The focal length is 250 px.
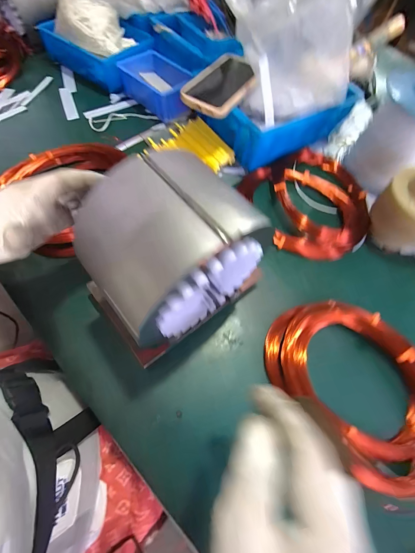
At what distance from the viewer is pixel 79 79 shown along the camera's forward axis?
21.39 inches

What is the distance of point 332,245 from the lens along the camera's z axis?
39.5 cm

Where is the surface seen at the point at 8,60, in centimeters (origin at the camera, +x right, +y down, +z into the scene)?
(-43.4, -47.2, 54.4)

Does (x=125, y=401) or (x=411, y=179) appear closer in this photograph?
(x=125, y=401)

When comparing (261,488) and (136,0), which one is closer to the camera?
(261,488)

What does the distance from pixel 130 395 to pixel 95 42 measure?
0.670m

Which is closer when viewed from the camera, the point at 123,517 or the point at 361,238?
the point at 123,517

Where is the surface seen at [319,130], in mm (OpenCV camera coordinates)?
(225, -295, 503)

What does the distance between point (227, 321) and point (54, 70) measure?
66.8 centimetres

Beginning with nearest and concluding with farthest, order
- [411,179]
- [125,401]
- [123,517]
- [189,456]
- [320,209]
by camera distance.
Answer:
[189,456] < [125,401] < [123,517] < [411,179] < [320,209]

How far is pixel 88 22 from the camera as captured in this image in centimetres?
48.6

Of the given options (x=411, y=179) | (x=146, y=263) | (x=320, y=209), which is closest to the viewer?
(x=146, y=263)

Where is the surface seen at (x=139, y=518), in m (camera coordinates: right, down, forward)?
(-0.096, 0.343, 0.354)

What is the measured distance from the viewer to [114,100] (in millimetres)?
522

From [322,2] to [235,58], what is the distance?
177 millimetres

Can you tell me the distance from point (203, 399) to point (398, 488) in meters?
0.219

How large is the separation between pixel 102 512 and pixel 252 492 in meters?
0.329

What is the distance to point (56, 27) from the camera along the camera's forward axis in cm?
51.6

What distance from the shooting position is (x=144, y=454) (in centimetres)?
27.0

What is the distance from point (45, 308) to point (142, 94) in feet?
1.521

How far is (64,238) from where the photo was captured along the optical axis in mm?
358

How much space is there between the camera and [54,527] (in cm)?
26.7

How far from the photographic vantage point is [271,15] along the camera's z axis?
35.8 cm
